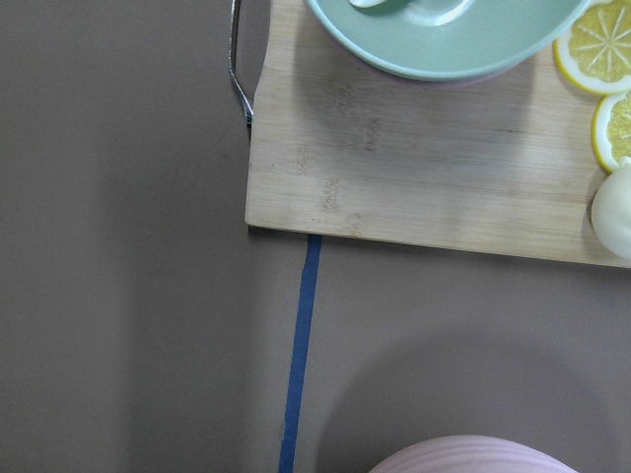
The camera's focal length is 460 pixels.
The spot at (241, 147) is how far from the camera? Measure in cm. -> Roughly 28.9 cm.
What's the camera's distance to the spot at (300, 160)? Measure in cm. -> It's 27.5 cm away.
Measure how far the spot at (71, 117) and the spot at (35, 20) are from each other. Measure in cm. -> Approximately 6.3 cm.
How far does the spot at (333, 240) lie from the point of view of this shot? Measure in cm. -> It's roughly 29.3 cm from the lens.
distance camera the spot at (260, 231)
Measure in cm. -> The camera is 29.5 cm from the spot at (260, 231).
